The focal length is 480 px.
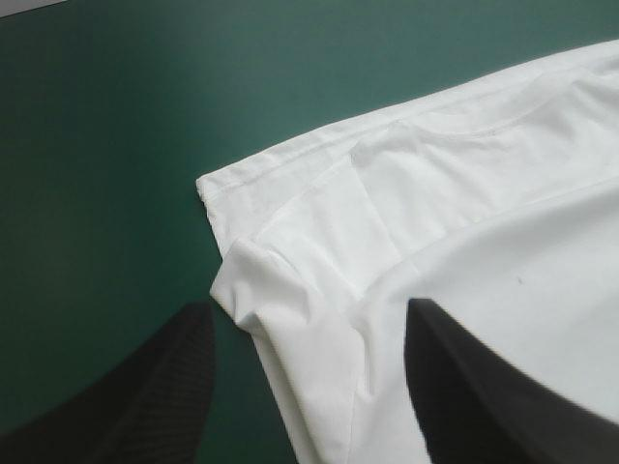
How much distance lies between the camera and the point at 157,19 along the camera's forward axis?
1.655ft

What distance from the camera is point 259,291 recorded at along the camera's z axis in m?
0.358

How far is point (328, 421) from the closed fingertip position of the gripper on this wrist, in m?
0.223

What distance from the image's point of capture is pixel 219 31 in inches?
19.50

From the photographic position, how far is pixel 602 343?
14.02 inches

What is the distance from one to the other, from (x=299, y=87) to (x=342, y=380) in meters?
0.272

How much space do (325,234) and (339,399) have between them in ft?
0.425

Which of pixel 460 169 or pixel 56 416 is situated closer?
pixel 56 416

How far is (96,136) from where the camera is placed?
0.443m

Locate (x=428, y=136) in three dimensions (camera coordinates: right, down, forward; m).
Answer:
(0.112, -0.065, 0.434)

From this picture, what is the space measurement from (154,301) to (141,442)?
31.9 centimetres

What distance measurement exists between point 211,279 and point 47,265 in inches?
5.27

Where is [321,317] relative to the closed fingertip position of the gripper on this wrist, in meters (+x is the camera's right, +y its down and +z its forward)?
(0.010, 0.047, 0.224)

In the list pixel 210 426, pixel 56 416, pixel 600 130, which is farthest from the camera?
pixel 600 130

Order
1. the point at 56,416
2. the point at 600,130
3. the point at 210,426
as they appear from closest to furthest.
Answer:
the point at 56,416
the point at 210,426
the point at 600,130

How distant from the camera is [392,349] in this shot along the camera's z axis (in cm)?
35.0

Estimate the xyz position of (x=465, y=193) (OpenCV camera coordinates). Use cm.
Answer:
(13.7, -1.2, 40.9)

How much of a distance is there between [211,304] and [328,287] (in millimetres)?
92

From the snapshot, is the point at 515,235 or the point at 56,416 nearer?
the point at 56,416

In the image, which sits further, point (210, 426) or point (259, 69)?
point (259, 69)

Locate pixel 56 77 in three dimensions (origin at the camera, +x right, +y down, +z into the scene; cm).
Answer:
(-24.4, -12.8, 47.4)

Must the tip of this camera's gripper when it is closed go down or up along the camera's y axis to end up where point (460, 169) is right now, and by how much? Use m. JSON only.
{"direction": "up", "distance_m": 0.065}

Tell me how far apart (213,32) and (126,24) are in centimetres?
9.3

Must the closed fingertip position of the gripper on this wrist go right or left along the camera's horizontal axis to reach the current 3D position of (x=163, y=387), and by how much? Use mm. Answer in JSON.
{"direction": "left", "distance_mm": 26}

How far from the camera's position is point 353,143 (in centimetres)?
43.2

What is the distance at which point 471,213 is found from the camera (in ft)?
1.316

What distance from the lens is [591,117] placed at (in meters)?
0.440
